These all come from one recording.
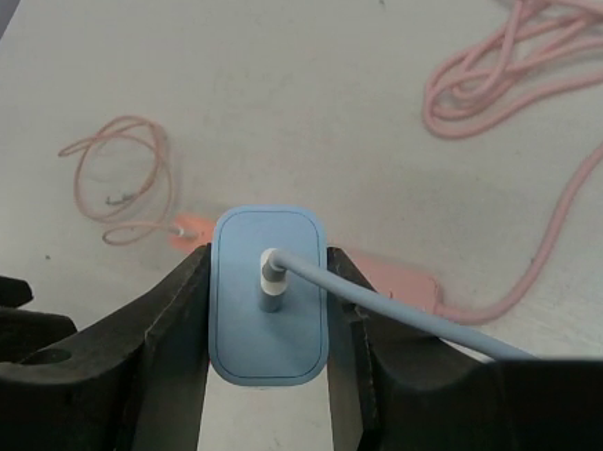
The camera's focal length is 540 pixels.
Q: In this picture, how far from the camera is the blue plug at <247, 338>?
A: About 12.2 centimeters.
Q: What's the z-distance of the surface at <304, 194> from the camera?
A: About 45.3 centimeters.
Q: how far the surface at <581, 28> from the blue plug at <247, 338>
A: About 39.1 centimeters.
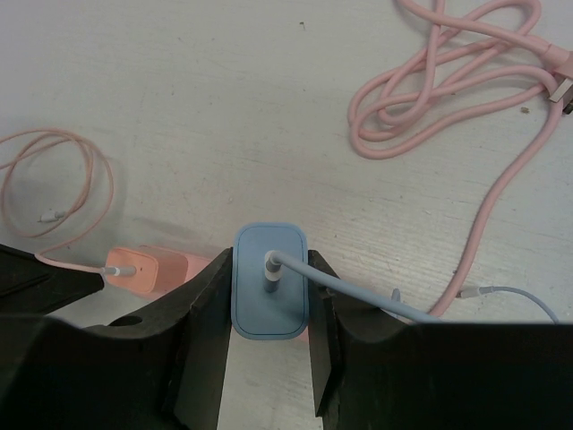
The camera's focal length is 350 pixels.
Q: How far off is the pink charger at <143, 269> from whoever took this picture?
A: About 24.2 centimeters.
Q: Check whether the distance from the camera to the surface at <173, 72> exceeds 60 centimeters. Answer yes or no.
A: No.
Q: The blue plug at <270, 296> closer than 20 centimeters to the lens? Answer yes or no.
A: Yes.
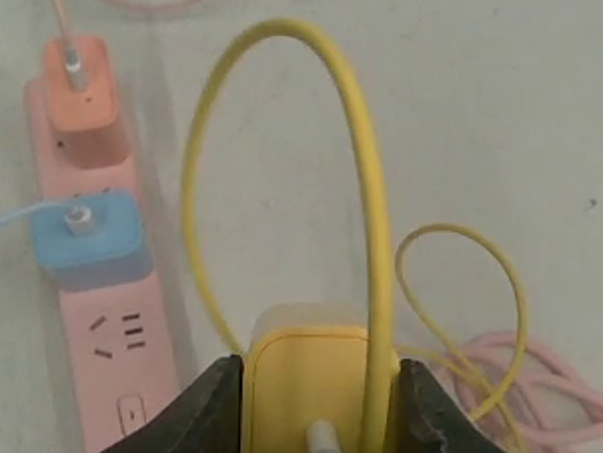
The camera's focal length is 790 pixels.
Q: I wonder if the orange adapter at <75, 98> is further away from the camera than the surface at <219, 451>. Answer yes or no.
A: Yes.
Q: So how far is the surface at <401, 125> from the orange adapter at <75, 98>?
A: About 17.7 centimeters.
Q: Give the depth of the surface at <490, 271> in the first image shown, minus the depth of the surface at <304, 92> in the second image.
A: 6.2 centimeters.
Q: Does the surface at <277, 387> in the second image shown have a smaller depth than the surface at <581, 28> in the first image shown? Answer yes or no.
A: Yes.
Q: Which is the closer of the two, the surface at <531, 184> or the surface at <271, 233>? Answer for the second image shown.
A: The surface at <271, 233>.
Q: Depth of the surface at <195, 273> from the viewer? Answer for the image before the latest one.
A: About 27.9 centimeters.
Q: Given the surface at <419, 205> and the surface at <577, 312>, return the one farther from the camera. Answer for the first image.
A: The surface at <419, 205>.
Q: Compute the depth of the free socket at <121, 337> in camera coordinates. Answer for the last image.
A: About 34.6 centimeters.
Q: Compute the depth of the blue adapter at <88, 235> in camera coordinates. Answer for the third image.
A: About 31.6 centimeters.
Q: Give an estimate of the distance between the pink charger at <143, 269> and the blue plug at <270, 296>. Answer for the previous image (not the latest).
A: About 15.3 centimeters.
